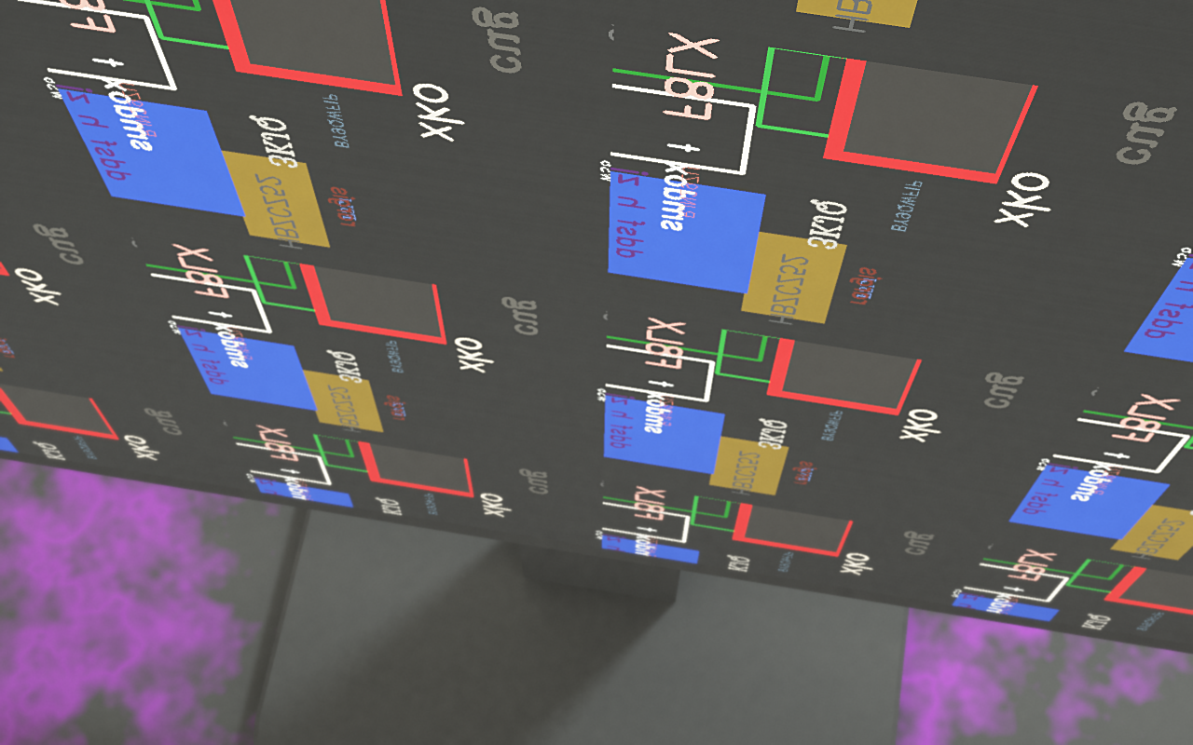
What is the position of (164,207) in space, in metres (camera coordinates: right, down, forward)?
(-0.094, -0.036, 0.380)

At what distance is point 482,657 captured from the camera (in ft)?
2.010

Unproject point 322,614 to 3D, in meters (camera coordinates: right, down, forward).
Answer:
(-0.097, 0.086, 0.619)

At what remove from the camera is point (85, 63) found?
331mm

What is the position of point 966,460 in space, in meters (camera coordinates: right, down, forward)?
(0.092, 0.022, 0.433)

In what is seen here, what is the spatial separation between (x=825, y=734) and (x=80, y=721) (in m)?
0.260

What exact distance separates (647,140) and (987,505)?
18.3 cm

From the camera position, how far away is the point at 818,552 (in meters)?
0.515

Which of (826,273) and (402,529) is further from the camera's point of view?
(402,529)

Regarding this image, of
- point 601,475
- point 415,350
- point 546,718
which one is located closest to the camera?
point 415,350

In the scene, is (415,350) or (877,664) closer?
(415,350)

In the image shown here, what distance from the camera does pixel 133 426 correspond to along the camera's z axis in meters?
0.516

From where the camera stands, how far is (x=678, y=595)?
0.622 m

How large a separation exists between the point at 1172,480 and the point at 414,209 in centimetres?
19.7

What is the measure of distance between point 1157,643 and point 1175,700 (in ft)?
0.294

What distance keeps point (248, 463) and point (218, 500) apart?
0.124 meters

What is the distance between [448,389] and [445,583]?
0.190 meters

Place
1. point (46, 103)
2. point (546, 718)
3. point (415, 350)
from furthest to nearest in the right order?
1. point (546, 718)
2. point (415, 350)
3. point (46, 103)

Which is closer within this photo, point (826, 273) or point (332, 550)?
point (826, 273)

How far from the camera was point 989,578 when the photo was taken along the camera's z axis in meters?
0.511

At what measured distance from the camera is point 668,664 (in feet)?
2.008

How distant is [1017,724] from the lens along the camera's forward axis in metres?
0.614

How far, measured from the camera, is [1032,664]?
2.043 feet
